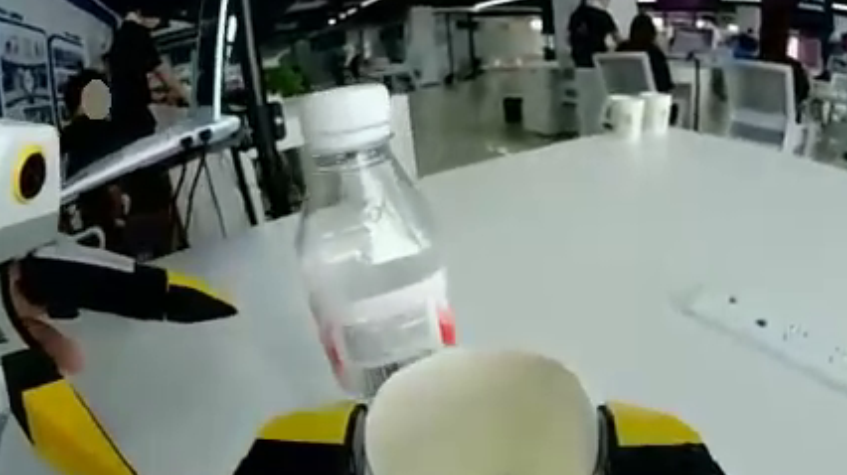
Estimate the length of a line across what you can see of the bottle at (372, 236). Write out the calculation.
True size ≈ 4.8 cm
Edges: (301, 256), (430, 221)
Apparent size = √((430 - 301)² + (256 - 221)²) = 134 px
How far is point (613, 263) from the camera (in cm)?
35.6
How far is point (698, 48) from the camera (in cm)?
281.7
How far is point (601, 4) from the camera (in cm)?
296.4
